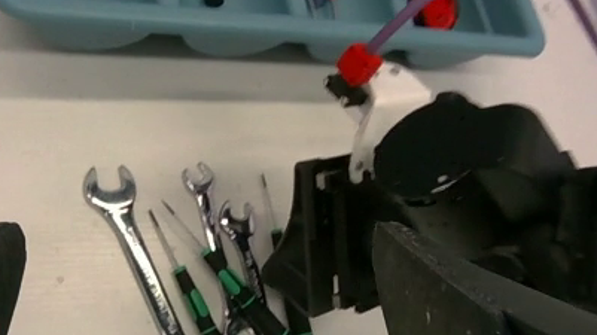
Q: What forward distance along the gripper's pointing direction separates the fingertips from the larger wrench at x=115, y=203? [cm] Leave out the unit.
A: 16.7
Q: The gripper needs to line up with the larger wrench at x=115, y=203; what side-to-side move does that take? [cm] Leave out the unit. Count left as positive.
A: 7.0
